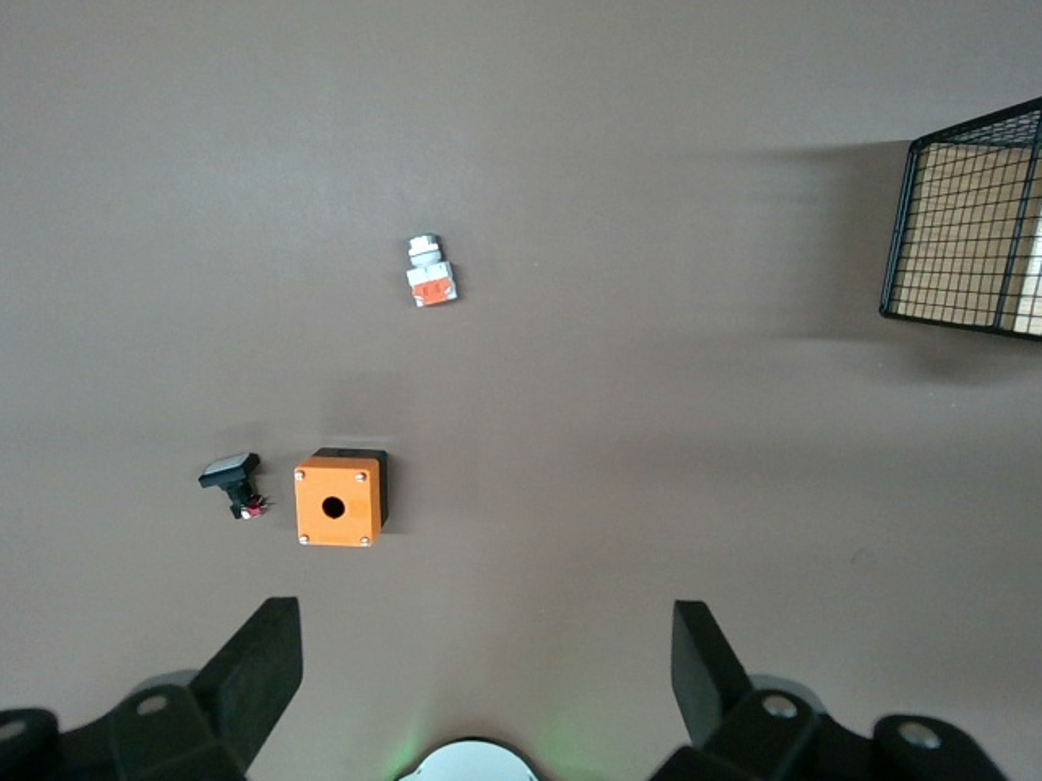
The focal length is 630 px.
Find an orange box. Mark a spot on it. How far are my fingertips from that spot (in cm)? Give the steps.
Where the fingertips would meet: pixel (486, 635), depth ≈ 16.4 cm
Orange box: pixel (342, 484), depth ≈ 58.4 cm
Ahead = object depth − fingertip depth = 58.4 − 16.4 = 42.0 cm
Right of the fingertips ≈ -16.0 cm
Down from the fingertips ≈ 1.8 cm
Straight-line distance = √(ahead² + right² + down²) = √(42.0² + (-16.0)² + 1.8²) = 45.0 cm
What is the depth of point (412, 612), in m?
0.680
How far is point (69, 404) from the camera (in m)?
0.642
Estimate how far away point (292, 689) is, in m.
0.145
